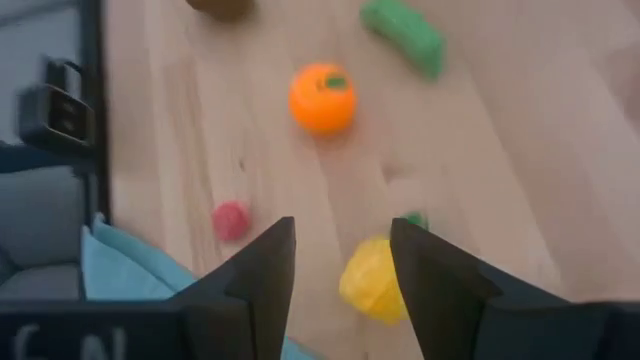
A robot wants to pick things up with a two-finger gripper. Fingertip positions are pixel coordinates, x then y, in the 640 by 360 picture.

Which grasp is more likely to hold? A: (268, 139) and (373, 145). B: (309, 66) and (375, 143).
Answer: B

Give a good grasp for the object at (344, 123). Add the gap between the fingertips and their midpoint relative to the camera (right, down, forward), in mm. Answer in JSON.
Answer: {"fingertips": [[283, 125], [367, 100]], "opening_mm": 71, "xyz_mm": [5, -51, 261]}

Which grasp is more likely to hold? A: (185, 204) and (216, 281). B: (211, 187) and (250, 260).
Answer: B

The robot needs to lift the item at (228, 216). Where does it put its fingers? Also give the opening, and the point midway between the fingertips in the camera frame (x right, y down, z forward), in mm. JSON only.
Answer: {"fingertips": [[224, 189], [236, 254]], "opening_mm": 55, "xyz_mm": [-72, 36, 263]}

